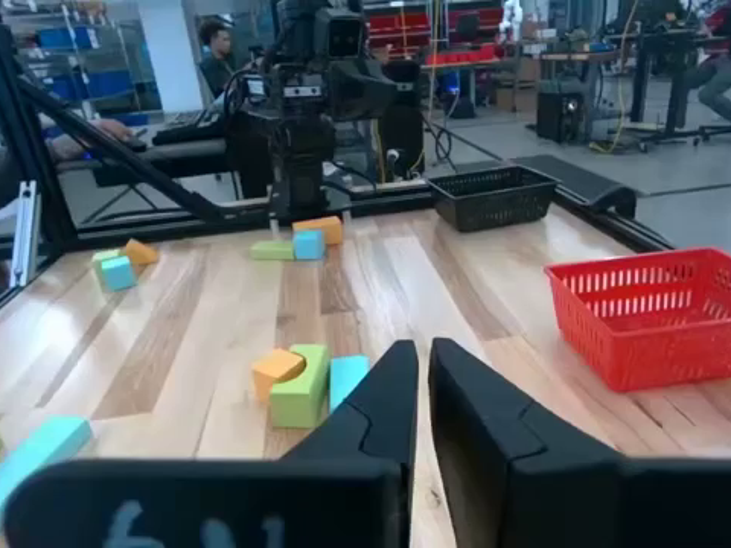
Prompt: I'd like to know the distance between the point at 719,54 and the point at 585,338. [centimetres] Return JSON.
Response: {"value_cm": 401.5}

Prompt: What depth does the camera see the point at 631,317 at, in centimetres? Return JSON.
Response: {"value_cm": 41.8}

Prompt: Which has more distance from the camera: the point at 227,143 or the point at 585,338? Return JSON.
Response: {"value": "point at 227,143"}

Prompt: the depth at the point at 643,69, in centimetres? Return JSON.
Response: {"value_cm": 346.8}

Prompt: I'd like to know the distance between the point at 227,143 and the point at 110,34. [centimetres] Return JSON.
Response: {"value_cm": 271.0}

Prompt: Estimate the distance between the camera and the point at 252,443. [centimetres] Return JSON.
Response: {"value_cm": 31.8}

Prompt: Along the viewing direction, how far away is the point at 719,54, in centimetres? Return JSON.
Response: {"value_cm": 330.7}

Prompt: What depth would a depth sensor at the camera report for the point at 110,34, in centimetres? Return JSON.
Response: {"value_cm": 316.5}

